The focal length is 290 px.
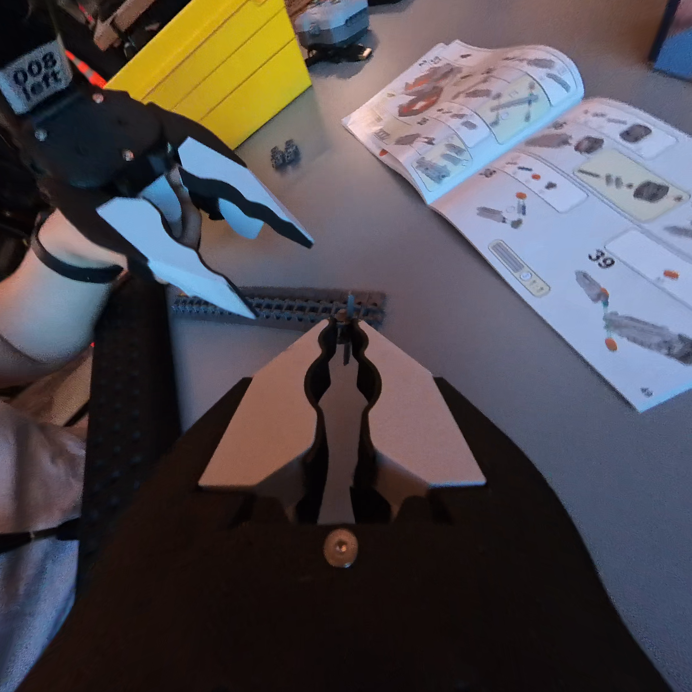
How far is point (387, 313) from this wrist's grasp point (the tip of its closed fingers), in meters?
0.065

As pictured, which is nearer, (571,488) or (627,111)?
(571,488)

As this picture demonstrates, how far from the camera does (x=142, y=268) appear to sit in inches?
7.09

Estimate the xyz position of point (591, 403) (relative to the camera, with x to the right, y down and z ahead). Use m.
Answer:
(0.120, 0.028, 0.141)

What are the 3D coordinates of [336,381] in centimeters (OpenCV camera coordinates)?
(-0.6, 2.5, 20.5)

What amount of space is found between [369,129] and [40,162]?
0.267m

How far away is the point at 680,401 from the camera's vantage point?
128 millimetres

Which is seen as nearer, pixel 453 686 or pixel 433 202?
pixel 453 686

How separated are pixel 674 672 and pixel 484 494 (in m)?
0.127

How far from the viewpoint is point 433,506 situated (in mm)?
61

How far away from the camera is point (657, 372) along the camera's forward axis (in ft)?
0.442

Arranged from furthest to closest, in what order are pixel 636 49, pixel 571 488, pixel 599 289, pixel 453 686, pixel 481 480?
pixel 636 49, pixel 599 289, pixel 571 488, pixel 481 480, pixel 453 686

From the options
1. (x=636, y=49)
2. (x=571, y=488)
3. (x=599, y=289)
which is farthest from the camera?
(x=636, y=49)

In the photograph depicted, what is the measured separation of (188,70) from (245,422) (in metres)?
0.445

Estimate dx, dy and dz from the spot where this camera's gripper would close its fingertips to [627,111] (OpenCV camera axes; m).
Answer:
(0.179, -0.134, 0.030)

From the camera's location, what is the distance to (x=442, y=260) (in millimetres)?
206

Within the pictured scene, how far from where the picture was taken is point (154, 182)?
19.5 centimetres

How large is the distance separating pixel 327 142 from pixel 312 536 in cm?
37.9

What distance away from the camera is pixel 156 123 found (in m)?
0.183

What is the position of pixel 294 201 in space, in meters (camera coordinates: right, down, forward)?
(-0.055, -0.153, 0.308)

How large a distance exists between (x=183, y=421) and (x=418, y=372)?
23.4 cm

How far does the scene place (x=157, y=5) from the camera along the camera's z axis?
107.9 centimetres

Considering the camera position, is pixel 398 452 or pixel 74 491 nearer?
pixel 398 452

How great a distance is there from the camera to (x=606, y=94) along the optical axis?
202 mm

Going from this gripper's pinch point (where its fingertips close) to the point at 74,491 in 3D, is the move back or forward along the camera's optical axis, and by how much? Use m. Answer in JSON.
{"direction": "forward", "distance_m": 0.121}

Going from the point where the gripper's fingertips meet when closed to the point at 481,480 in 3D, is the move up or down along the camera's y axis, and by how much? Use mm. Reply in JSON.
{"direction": "down", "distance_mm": 43}

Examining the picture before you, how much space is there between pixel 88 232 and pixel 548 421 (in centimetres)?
26.5
